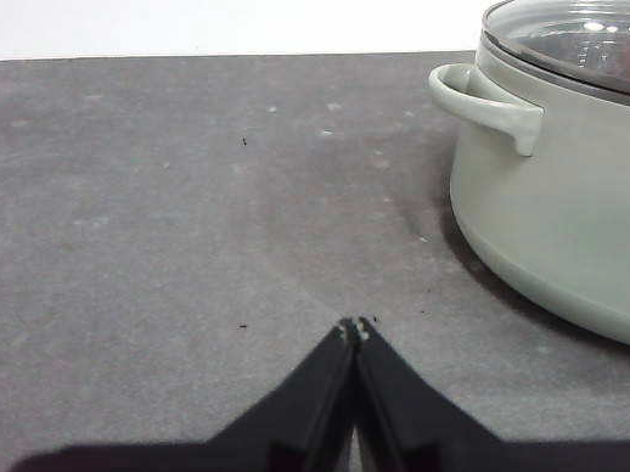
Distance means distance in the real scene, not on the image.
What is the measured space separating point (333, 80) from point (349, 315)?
40.7 cm

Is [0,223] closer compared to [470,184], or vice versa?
[470,184]

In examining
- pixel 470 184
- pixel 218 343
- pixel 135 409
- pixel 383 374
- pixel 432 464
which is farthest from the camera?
pixel 470 184

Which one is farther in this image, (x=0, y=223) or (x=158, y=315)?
(x=0, y=223)

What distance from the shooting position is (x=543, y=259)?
27.8cm

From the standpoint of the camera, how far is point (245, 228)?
0.385 meters

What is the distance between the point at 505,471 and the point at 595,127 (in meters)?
0.220

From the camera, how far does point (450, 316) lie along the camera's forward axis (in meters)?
0.307

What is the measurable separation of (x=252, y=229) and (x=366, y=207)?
86mm

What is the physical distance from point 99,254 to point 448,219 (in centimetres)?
23.4

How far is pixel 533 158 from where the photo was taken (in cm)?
26.3

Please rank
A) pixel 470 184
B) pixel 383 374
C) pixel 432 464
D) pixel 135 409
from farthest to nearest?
1. pixel 470 184
2. pixel 135 409
3. pixel 383 374
4. pixel 432 464

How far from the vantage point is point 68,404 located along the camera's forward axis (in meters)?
0.263

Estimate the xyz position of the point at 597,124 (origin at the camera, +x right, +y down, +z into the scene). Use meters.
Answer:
(0.123, -0.048, 0.232)

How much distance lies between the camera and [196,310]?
315mm

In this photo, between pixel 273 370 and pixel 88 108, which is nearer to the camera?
pixel 273 370

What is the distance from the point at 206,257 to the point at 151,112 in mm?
262

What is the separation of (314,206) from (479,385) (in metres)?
0.188

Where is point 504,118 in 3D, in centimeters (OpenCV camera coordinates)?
(9.0, -5.6, 25.6)

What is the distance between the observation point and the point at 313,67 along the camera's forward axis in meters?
0.689

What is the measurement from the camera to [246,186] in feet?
1.420

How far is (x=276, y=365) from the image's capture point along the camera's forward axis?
280 mm

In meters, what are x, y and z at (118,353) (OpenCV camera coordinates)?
(-0.099, 0.059, 0.289)
